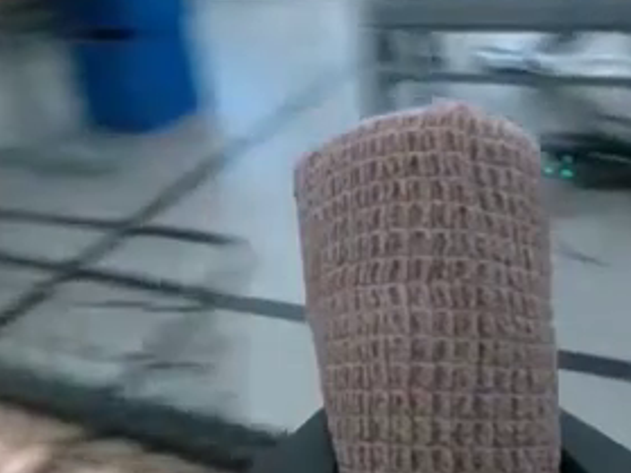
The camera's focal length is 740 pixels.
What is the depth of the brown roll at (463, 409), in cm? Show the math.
True span: about 2.6 cm
Endpoints: (329, 422), (556, 401)
Span in pixels = sqrt((556 - 329)^2 + (422 - 401)^2) = 228 px
Distance from the camera = focal length * true span / span in pixels = 740 * 2.6 / 228 = 8.4 cm
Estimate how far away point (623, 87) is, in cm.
254.8
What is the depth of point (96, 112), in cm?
318.2
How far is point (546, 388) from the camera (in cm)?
8.4
